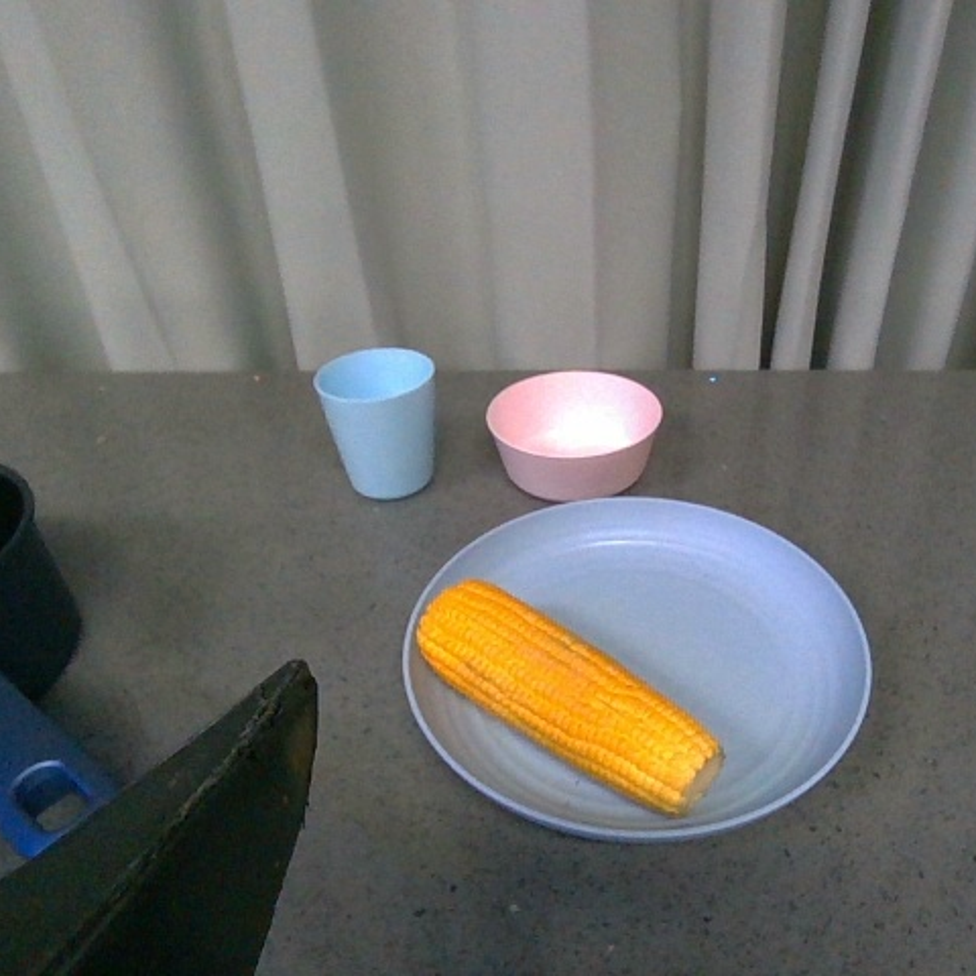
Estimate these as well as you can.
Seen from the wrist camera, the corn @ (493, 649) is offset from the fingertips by 0.050 meters to the left.
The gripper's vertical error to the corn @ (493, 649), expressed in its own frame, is 0.179 meters down.
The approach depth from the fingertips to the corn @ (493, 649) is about 0.214 meters.
